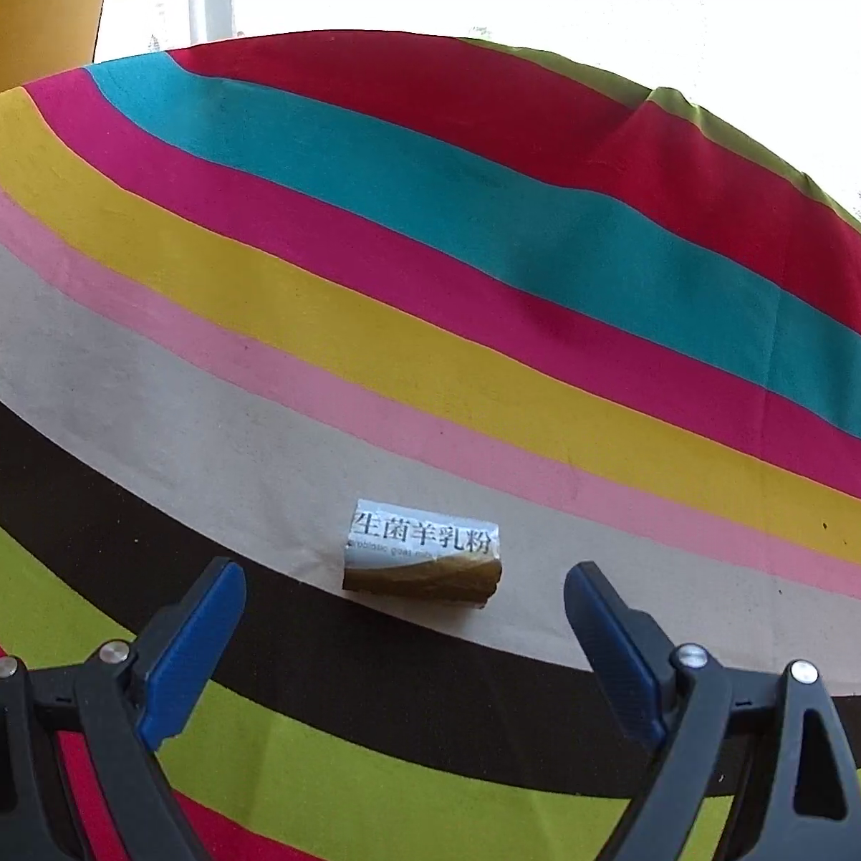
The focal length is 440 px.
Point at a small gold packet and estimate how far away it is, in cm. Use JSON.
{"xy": [423, 555], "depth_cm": 11.9}
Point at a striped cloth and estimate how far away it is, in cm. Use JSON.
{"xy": [328, 339], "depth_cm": 19.0}
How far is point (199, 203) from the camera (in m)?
0.19
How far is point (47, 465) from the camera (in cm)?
14.0
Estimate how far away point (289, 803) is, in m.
0.09
